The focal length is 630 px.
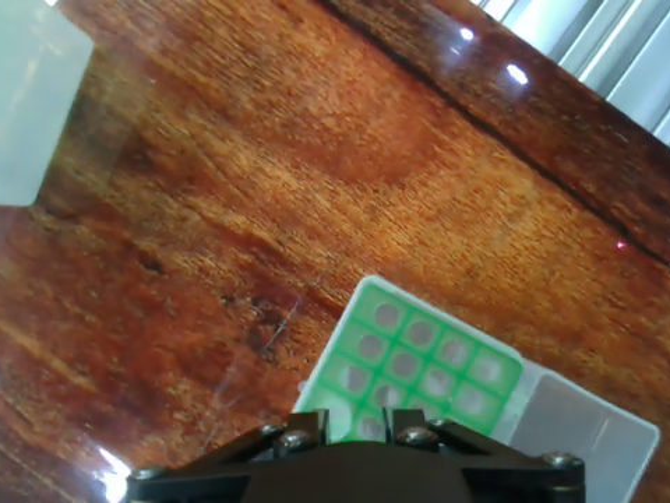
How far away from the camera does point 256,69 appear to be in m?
0.432

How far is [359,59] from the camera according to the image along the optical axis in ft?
1.407

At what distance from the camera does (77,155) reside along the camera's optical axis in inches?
17.20

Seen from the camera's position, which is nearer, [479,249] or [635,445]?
[635,445]

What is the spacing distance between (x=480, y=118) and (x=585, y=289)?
0.138 metres

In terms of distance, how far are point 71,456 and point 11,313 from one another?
0.342ft

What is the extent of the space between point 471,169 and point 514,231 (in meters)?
0.051

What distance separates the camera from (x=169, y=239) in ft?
1.428

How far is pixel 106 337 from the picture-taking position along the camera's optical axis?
43.8 centimetres

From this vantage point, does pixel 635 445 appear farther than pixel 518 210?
No

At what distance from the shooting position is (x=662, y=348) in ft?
1.387

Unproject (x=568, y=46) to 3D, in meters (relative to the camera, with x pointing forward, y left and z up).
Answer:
(0.426, -0.160, 0.140)

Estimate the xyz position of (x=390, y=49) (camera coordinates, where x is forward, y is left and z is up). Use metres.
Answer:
(0.428, -0.038, 0.138)

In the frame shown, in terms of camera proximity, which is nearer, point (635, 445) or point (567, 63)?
point (635, 445)

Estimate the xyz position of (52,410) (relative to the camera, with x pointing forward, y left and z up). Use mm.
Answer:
(439, 190, -107)

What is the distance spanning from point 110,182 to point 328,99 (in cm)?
15.8

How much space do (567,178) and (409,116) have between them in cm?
11.6

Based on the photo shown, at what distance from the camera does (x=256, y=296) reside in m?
0.433

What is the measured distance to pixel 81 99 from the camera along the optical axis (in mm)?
436

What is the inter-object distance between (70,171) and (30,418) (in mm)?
169

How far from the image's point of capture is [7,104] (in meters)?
0.367
